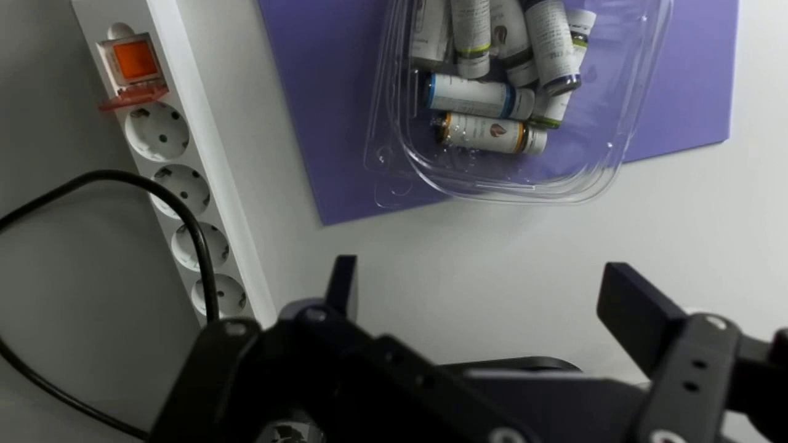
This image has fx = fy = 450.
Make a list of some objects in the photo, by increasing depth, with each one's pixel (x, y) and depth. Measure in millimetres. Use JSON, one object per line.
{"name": "small glass vial", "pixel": [470, 18], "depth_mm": 283}
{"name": "small glass vial", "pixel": [548, 26], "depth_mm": 287}
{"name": "small glass vial", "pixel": [431, 36], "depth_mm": 296}
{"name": "small glass vial", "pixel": [511, 39], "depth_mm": 298}
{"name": "small glass vial", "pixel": [440, 91], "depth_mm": 307}
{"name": "white power strip", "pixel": [173, 139], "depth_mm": 315}
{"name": "small glass vial", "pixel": [451, 129], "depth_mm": 317}
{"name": "small glass vial", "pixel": [548, 112], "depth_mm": 317}
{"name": "purple sheet", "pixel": [325, 53], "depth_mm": 319}
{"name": "clear plastic container", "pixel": [581, 158], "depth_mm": 358}

